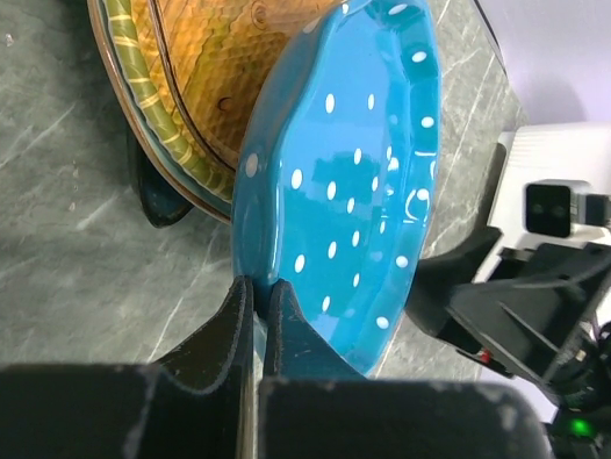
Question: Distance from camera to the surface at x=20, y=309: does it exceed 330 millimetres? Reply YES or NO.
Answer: NO

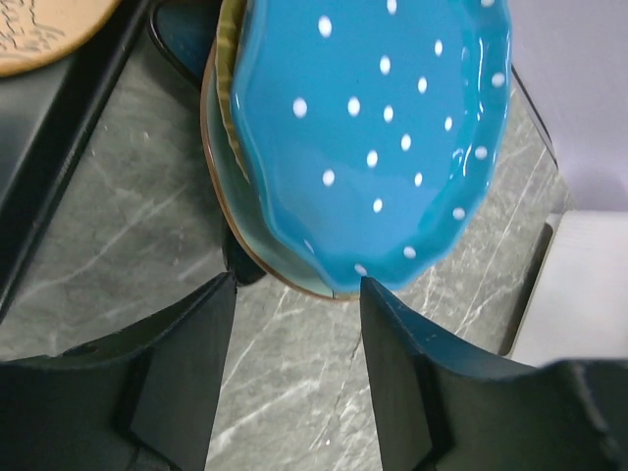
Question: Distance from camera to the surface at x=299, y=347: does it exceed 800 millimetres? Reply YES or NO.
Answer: NO

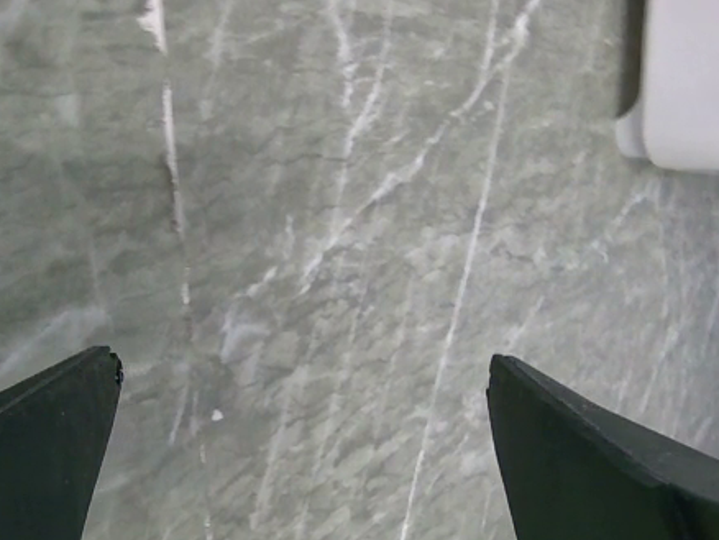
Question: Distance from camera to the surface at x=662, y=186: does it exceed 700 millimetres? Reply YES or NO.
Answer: NO

